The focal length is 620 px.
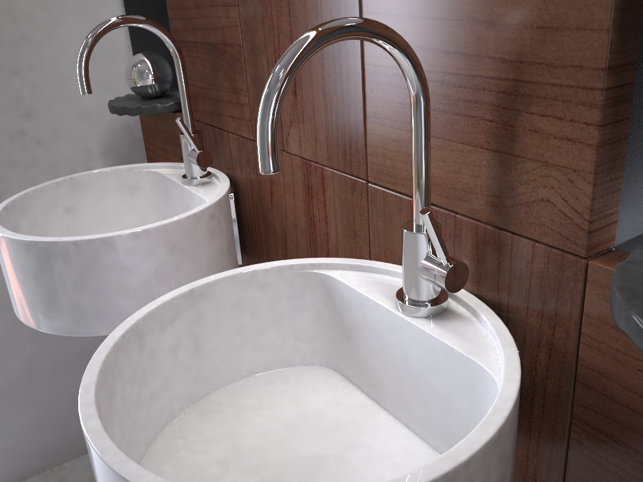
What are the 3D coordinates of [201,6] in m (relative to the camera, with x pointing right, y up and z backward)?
(-0.21, 0.41, -1.07)

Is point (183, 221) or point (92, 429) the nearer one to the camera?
point (92, 429)

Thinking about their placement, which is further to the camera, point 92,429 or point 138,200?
point 138,200

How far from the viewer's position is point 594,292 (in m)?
0.55

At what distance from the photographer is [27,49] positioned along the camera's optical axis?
137 centimetres

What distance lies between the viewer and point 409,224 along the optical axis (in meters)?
0.66

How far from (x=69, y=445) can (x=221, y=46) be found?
4.06 ft

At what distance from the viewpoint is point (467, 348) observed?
0.61 m

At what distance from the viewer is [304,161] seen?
0.92 m

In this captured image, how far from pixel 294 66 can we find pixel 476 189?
0.80 feet

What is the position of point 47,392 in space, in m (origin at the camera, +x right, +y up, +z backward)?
(-0.73, -0.40, -1.63)

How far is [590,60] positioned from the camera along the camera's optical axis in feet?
1.63

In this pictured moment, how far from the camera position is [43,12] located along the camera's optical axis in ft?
4.48

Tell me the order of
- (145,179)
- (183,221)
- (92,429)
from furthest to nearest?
(145,179)
(183,221)
(92,429)

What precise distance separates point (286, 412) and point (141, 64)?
2.91ft

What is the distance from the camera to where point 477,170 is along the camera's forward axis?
631 mm

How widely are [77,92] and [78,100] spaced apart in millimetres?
19

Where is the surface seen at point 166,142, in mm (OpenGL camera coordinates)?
(-359, 228, -1426)

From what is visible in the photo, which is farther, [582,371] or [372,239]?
[372,239]

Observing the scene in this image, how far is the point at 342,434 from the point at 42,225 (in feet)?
2.58

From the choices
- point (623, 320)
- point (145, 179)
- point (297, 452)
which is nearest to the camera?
point (623, 320)

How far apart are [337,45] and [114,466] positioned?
54 centimetres

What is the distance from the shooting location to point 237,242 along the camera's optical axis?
1.13 metres
